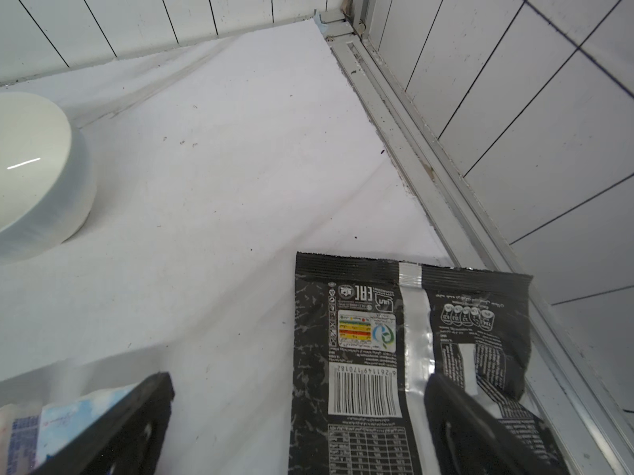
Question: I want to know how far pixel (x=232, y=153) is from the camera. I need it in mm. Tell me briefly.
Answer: Relative to the camera, pixel (x=232, y=153) sits at a depth of 239 millimeters.

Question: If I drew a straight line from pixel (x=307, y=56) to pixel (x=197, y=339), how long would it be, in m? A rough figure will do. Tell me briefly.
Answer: Straight-line distance, pixel (x=307, y=56) to pixel (x=197, y=339): 0.29 meters.

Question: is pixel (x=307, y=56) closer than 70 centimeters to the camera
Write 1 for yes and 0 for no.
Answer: 1

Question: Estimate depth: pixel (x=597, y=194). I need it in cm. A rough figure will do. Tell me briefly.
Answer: Pixel (x=597, y=194) has a depth from the camera of 21 centimeters.

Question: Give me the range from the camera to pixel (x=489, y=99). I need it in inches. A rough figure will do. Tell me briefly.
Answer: Looking through the camera, pixel (x=489, y=99) is about 10 inches away.

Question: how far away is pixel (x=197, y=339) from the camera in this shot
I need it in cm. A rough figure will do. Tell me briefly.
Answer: From where the picture was taken, pixel (x=197, y=339) is about 18 centimeters away.

